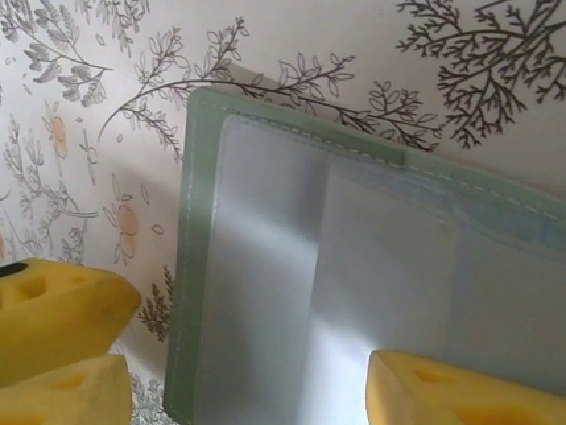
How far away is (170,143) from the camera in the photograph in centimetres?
15.2

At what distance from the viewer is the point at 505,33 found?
82mm

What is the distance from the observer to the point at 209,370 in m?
0.148

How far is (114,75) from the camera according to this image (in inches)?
6.53

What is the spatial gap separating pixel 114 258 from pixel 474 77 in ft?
0.495

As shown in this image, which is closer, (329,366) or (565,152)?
(565,152)

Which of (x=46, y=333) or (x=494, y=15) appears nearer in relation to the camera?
(x=494, y=15)

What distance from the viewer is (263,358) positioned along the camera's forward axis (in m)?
0.130

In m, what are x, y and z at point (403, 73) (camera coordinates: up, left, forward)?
(0.026, -0.022, 0.096)

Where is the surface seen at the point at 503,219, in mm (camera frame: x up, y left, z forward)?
(-1, -33, 79)

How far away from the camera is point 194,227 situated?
13.9cm

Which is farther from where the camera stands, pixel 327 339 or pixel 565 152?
pixel 327 339

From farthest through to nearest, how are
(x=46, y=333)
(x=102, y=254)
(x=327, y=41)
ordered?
(x=102, y=254), (x=46, y=333), (x=327, y=41)

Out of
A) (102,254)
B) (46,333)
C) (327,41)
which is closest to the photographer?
(327,41)

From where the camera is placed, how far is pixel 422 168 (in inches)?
3.56

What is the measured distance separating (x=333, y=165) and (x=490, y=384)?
45 mm

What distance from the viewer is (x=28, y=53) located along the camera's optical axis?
0.210 meters

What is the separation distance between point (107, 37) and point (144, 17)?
2.4 centimetres

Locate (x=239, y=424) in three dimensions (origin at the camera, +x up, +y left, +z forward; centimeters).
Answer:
(-5.8, 1.2, 14.4)

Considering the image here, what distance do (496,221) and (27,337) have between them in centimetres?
13.6

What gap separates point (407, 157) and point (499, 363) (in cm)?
3.6

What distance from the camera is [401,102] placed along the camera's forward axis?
0.320 ft

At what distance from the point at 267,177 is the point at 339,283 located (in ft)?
0.097
